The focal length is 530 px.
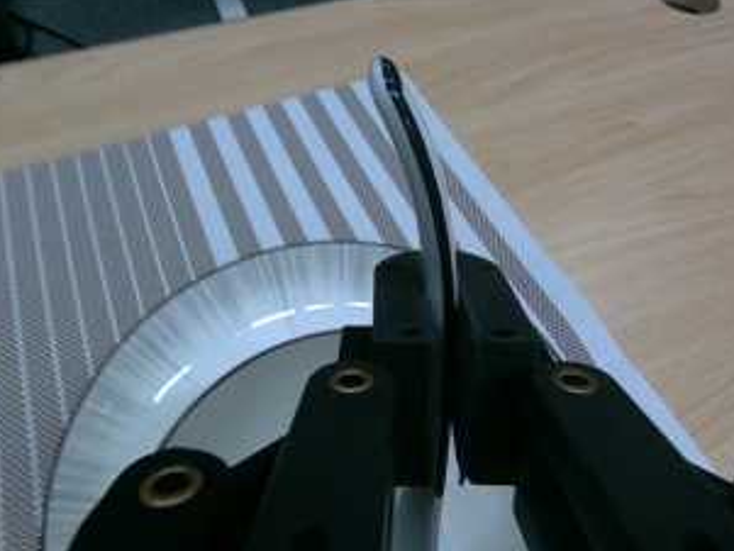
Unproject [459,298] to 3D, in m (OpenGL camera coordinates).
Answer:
(0.017, -0.004, -0.094)

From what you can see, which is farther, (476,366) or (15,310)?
(15,310)

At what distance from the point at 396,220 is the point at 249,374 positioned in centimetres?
10.9

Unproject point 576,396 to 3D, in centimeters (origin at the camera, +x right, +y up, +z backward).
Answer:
(2.8, -1.6, -7.0)

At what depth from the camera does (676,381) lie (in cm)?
22.5

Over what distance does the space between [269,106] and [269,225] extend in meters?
0.094

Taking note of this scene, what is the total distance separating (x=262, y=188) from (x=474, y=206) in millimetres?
113

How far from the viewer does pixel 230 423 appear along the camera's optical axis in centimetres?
20.4

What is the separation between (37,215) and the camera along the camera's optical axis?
0.271m

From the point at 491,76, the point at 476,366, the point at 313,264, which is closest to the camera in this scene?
the point at 476,366

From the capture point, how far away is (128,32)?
139.3 centimetres

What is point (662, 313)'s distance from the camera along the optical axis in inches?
9.60

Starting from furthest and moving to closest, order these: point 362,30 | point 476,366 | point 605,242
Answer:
point 362,30 → point 605,242 → point 476,366

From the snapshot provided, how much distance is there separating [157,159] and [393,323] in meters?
0.250

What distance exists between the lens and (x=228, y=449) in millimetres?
198

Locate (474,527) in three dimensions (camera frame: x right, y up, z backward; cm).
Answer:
(3.8, -9.0, -18.6)

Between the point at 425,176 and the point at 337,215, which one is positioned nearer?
the point at 425,176

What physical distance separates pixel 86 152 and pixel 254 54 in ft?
0.410

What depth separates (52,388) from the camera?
220 mm

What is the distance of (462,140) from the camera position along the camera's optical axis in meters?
0.307

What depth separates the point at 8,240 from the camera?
263 mm

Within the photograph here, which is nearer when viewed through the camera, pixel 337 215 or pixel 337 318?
pixel 337 318

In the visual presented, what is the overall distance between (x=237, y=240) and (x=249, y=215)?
1.6 cm
